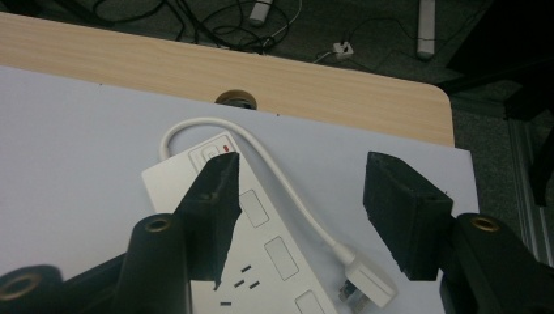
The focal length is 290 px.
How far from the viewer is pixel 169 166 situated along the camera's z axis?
24.2 cm

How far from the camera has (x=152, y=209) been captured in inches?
9.93

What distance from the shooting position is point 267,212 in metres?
0.226

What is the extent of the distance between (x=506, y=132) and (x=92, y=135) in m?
1.238

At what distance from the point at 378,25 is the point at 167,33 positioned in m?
0.901

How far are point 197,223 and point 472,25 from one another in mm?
1554

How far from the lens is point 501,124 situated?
1.018 meters

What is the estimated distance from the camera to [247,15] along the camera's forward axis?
123.4 centimetres

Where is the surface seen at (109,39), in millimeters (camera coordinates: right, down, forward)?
(-219, -153, 369)

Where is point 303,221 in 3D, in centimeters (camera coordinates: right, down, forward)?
(2.4, 5.7, 24.7)

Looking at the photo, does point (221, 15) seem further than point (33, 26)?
Yes

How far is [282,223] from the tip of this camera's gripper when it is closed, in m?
0.119

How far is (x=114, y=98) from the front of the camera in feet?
0.995

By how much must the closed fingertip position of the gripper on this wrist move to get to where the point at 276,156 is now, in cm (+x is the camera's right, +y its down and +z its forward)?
(-0.9, -0.7, 16.2)

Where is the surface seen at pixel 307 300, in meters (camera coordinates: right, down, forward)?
(0.022, 0.101, 0.199)

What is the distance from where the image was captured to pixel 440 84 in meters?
1.006

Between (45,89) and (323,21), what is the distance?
1.141 m

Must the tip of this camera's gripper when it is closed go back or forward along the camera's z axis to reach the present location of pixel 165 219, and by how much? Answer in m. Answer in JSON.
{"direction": "back", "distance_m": 0.043}

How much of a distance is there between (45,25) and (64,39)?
1.63 inches

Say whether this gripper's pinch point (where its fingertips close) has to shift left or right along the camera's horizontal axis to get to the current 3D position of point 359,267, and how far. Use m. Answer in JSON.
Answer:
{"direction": "right", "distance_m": 0.050}

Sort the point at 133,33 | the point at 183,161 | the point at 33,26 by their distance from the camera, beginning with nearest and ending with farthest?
the point at 183,161, the point at 33,26, the point at 133,33

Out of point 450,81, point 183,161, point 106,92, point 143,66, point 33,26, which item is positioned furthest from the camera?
point 450,81

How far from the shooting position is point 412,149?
0.280 meters

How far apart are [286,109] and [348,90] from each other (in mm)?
78

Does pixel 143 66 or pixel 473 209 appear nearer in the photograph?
pixel 473 209

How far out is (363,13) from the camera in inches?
48.97

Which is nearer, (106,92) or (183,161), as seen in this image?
(183,161)
